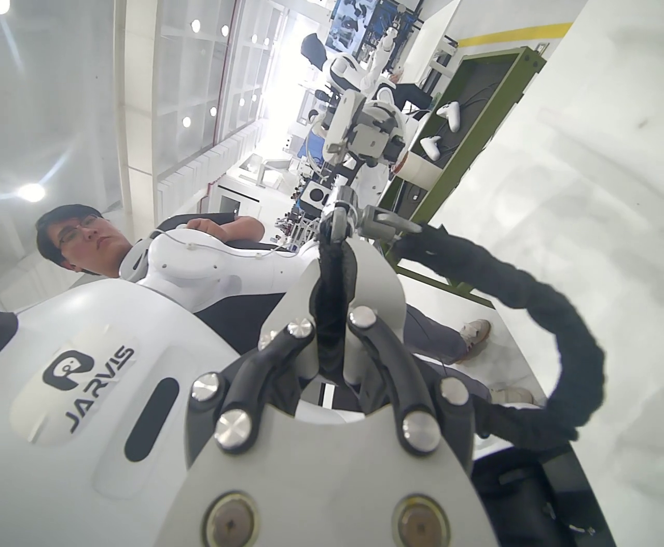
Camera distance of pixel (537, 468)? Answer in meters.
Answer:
0.644 meters or so.
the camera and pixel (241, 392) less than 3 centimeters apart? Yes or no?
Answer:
no
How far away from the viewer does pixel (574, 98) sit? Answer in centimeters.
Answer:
I'd estimate 33.6 centimeters.
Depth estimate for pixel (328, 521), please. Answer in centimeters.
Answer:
I'd estimate 4.4 centimeters.
